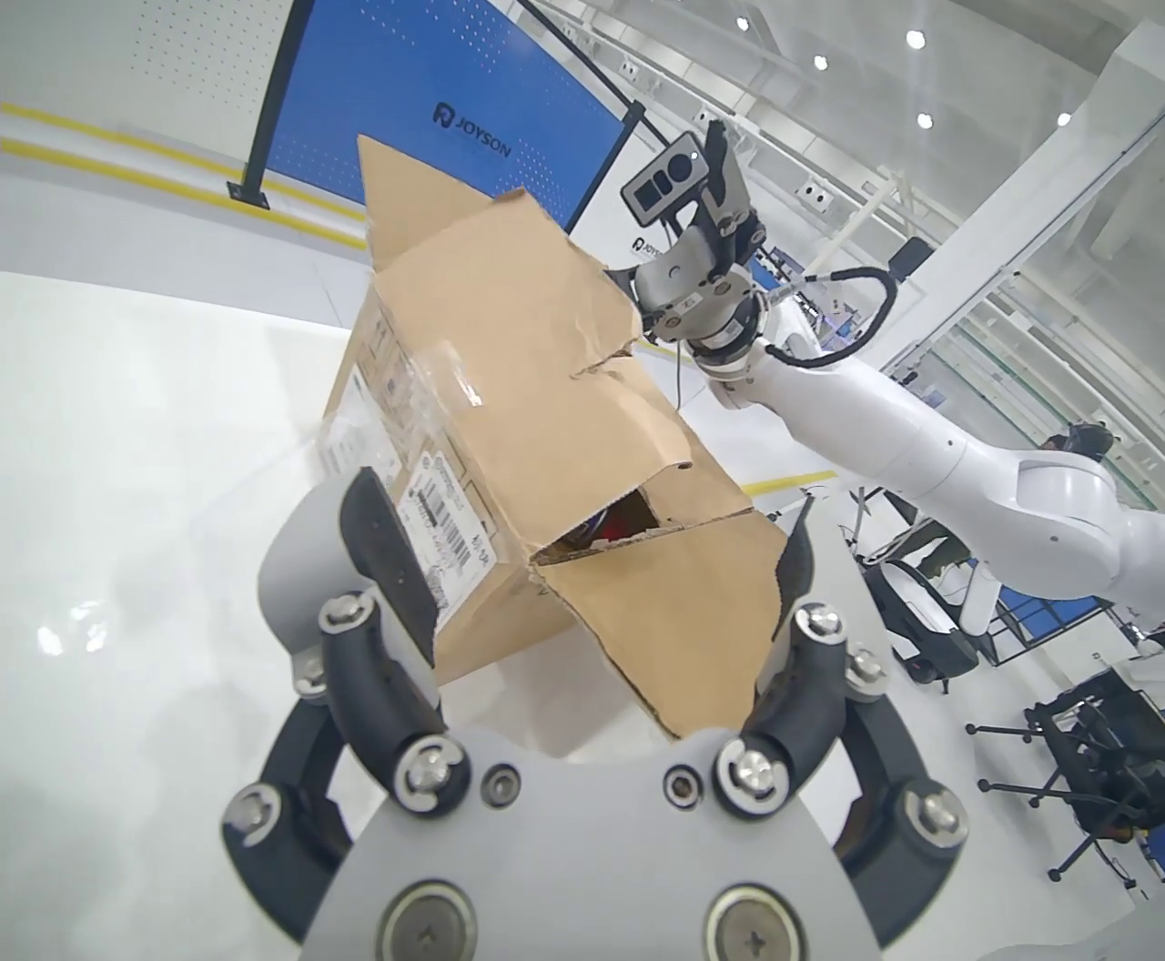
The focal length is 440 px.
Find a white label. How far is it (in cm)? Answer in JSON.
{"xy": [447, 535], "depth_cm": 23.8}
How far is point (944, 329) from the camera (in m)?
4.976
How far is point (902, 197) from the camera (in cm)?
497.6
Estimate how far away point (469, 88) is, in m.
1.734
